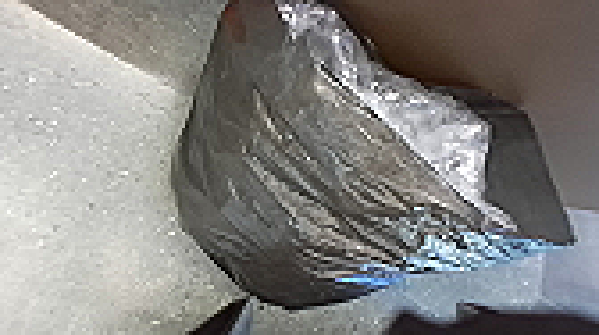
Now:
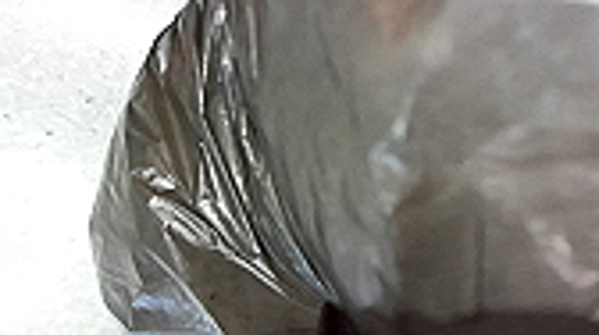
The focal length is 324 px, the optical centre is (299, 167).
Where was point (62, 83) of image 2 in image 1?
[73, 191]
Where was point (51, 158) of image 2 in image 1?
[52, 244]
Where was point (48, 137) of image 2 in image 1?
[53, 228]
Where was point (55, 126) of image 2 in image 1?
[61, 221]
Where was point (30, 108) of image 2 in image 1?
[45, 207]
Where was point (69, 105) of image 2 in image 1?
[75, 206]
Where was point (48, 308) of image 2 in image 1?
out of view
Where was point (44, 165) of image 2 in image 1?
[45, 249]
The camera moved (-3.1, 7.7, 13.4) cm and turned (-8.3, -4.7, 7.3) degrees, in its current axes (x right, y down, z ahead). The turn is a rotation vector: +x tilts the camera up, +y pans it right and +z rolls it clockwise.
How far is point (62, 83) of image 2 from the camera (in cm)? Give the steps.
Same point in image 1: (73, 191)
Lens distortion: small
Without the rotation = (73, 191) rotated by (8.3, 4.7, -7.3) degrees = (113, 169)
Shift in y = 169 − 83 = 86 px
Pixels from centre = 169 − 167 = 2 px
Depth = (focal length × move down − pixels from centre × move ahead) ÷ shift = (324 × 7.7 − 2 × 13.4) ÷ 86 = (2494.8 − 26.8) ÷ 86 = 2468 ÷ 86 = 28.7 cm
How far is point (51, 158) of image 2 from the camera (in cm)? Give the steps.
Same point in image 1: (52, 244)
Lens distortion: small
Without the rotation = (52, 244) rotated by (8.3, 4.7, -7.3) degrees = (105, 219)
Shift in y = 219 − 158 = 61 px
Pixels from centre = 219 − 167 = 52 px
Depth = (focal length × move down − pixels from centre × move ahead) ÷ shift = (324 × 7.7 − 52 × 13.4) ÷ 61 = (2494.8 − 696.8) ÷ 61 = 1798 ÷ 61 = 29.5 cm
